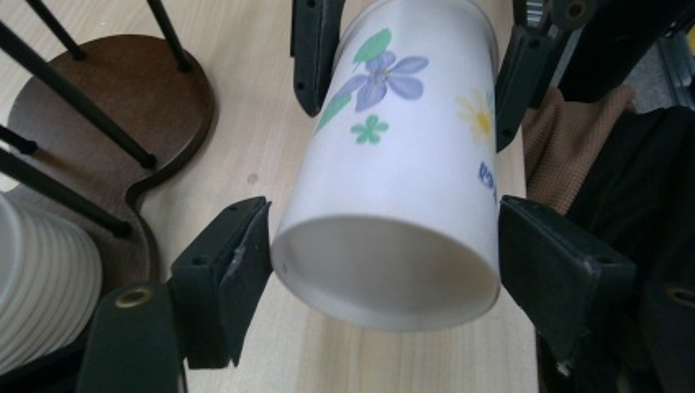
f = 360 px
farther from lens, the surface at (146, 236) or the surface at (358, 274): the surface at (146, 236)
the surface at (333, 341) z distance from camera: 164 mm
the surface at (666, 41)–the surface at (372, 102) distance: 1571 mm
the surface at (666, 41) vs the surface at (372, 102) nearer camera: the surface at (372, 102)
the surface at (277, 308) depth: 169 mm
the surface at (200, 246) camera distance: 73 mm
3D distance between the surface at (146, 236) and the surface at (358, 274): 130 mm
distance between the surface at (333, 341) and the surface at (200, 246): 110 mm
